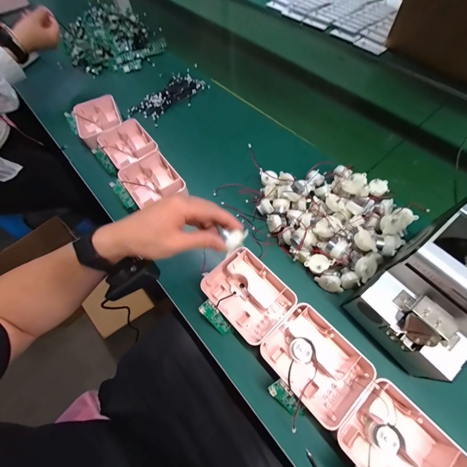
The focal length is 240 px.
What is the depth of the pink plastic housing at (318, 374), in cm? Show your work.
Opposite edges: (274, 328), (353, 404)
Real size ≈ 15.4 cm
Apparent size = √((353 − 274)² + (404 − 328)²) = 110 px
Distance = focal length × real size ÷ apparent size = 240 × 15.4 ÷ 110 = 33.6 cm
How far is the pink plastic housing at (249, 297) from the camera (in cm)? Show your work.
Opposite edges: (218, 264), (278, 324)
Real size ≈ 13.4 cm
Apparent size = √((278 − 218)² + (324 − 264)²) = 85 px
Distance = focal length × real size ÷ apparent size = 240 × 13.4 ÷ 85 = 37.8 cm
